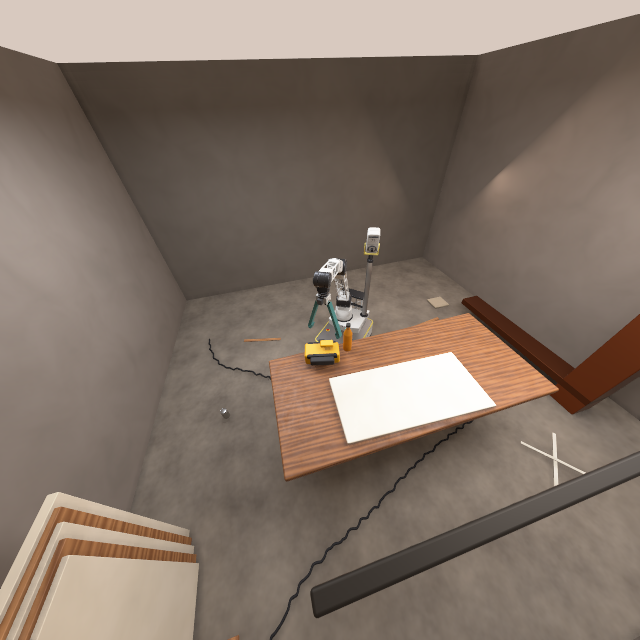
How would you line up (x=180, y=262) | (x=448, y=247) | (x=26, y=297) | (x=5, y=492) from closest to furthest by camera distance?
(x=5, y=492), (x=26, y=297), (x=180, y=262), (x=448, y=247)

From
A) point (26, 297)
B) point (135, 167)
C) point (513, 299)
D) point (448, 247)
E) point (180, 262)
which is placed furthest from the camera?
point (448, 247)

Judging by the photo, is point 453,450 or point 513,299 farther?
point 513,299

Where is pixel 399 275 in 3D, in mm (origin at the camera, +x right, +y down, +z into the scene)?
(1447, -810, 4171)

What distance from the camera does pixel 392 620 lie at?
137.0cm

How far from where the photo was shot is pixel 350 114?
2.87 m

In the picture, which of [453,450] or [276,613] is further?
[453,450]

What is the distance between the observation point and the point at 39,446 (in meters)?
1.30

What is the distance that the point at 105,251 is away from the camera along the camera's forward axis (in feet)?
7.13

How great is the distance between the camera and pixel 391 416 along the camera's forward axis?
144.8 cm

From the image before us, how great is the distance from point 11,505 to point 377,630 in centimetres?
207.7

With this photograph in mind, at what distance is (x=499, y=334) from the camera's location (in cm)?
276.1

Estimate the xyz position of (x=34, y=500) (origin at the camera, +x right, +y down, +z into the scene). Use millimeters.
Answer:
(-1520, 961, 1220)

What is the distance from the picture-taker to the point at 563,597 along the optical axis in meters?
1.41

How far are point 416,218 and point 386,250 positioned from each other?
71.4 cm

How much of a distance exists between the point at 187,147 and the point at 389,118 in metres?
2.56

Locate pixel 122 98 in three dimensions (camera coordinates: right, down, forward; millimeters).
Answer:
(-1987, -2229, 2306)

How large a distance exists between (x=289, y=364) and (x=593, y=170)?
10.635 ft

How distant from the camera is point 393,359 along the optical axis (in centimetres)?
180.5

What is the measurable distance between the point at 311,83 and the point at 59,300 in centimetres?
323.2

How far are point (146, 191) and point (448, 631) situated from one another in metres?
4.70

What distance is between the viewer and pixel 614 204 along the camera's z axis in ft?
6.60

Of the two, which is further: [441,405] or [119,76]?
[119,76]
